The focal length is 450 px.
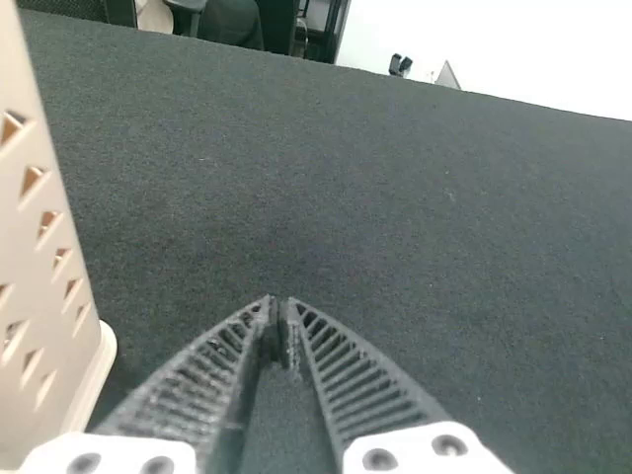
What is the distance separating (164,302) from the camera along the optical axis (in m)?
0.234

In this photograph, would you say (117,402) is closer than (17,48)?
No

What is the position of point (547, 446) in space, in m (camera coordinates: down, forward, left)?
(0.105, 0.217, -0.115)

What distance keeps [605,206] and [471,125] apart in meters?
0.129

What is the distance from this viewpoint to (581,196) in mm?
370

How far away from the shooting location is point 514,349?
0.252 metres

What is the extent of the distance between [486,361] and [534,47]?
1167mm

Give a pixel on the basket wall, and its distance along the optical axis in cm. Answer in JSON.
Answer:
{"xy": [34, 296], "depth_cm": 13.1}

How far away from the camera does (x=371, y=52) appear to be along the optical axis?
188.3 cm

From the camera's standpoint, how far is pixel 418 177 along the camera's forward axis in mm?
348

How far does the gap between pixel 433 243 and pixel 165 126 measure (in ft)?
0.688

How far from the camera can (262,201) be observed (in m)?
0.297

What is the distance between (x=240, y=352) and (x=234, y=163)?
0.227 metres

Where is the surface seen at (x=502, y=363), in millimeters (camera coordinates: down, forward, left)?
(72, 244, -104)

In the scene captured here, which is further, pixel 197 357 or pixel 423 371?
pixel 423 371

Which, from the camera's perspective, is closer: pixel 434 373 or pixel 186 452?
pixel 186 452

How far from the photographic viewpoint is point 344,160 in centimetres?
34.5

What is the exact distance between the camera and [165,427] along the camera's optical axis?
0.084 m
